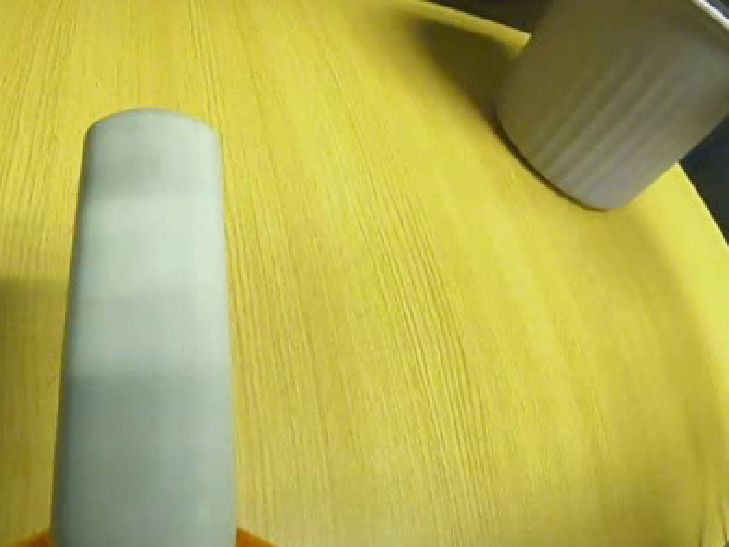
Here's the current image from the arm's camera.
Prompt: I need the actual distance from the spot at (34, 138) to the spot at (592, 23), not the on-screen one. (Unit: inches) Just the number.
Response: 17.0

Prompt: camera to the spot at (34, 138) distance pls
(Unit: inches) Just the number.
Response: 12.7

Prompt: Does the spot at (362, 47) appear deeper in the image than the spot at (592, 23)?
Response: yes

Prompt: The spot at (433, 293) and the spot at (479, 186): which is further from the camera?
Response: spot at (479, 186)

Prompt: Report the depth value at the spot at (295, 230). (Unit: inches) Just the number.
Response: 14.4

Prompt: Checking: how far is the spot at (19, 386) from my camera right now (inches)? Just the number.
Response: 9.3

